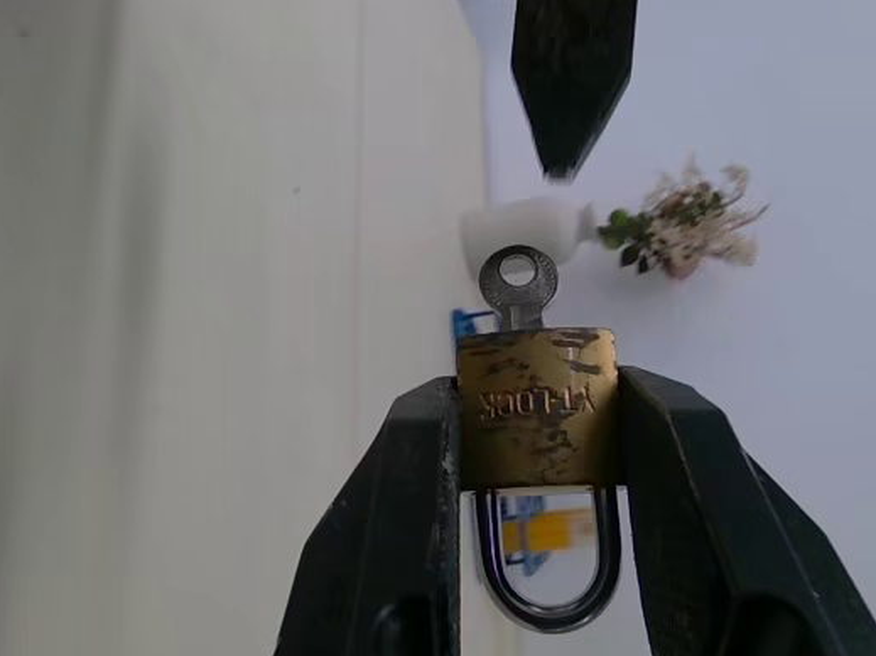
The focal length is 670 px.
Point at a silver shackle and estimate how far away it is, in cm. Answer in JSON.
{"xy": [554, 618], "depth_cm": 10.0}
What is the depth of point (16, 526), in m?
0.160
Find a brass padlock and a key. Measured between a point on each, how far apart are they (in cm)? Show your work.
Brass padlock: at (535, 410), depth ≈ 9.4 cm
Key: at (519, 287), depth ≈ 10.8 cm
Offset across the image ≈ 1.8 cm
Depth offset = 10.8 - 9.4 = 1.4 cm
Straight-line distance = √(offset across the image² + depth offset²) = √(1.8² + 1.4²) = 2.3 cm
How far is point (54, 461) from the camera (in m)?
0.174
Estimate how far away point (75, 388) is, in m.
0.184
